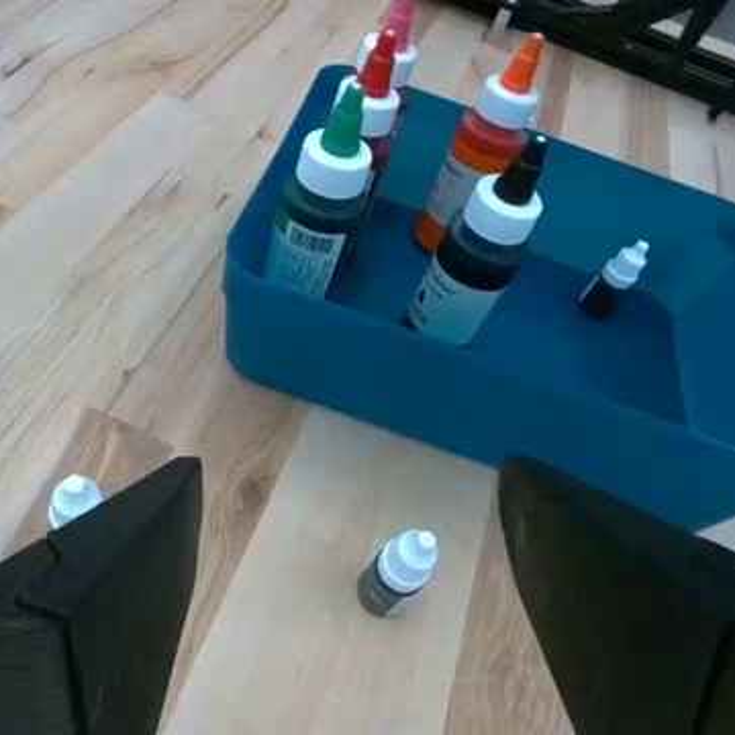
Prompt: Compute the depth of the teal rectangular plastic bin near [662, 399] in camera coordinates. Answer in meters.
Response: 0.358 m

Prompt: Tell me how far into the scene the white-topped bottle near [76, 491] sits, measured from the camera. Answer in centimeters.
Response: 21.3 cm

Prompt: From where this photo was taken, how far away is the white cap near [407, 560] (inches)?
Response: 8.9 in

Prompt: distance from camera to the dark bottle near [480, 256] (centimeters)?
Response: 26.6 cm

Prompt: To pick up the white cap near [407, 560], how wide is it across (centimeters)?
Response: 1.8 cm

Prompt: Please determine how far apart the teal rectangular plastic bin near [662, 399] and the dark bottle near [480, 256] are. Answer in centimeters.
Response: 16.6 cm

